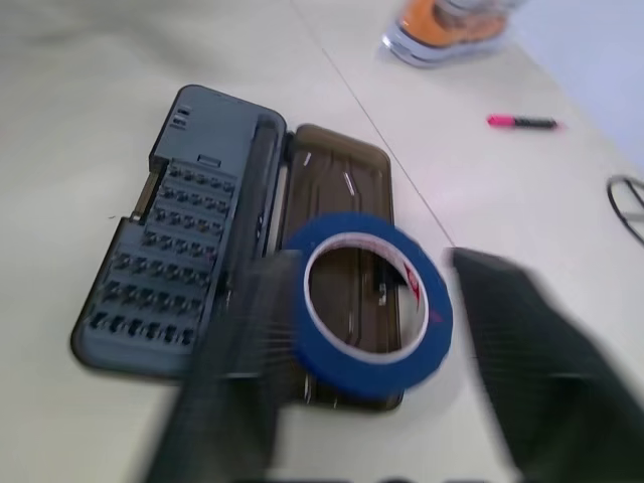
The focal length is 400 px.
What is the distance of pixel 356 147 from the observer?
0.331 metres

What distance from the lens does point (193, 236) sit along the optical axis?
0.219 metres

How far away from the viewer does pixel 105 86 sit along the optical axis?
0.923 feet

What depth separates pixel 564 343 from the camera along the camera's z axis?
0.217 ft

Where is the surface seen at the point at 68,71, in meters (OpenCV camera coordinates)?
(-0.175, -0.120, 0.278)

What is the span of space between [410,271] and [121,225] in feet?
0.557

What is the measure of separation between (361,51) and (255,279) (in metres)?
0.433

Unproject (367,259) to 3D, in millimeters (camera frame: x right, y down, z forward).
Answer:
(34, 12, 265)

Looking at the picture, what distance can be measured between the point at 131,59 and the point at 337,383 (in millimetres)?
285

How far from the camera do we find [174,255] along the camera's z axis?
20.8 centimetres

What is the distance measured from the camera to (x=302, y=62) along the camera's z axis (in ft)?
1.292

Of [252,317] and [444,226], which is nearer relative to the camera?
[252,317]

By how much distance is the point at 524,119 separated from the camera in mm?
480

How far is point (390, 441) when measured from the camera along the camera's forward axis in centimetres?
21.1

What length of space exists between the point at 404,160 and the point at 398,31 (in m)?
0.170

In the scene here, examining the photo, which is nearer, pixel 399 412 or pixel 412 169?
pixel 399 412

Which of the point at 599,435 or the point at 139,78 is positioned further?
the point at 139,78

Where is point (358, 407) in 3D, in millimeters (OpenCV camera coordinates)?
(23, 90, 215)

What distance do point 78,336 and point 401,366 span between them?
15.5 cm

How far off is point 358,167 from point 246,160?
0.325 ft

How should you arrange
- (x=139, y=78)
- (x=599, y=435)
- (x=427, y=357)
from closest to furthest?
(x=599, y=435) → (x=427, y=357) → (x=139, y=78)

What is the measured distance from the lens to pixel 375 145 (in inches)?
14.40

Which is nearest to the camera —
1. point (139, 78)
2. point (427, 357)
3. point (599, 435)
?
point (599, 435)
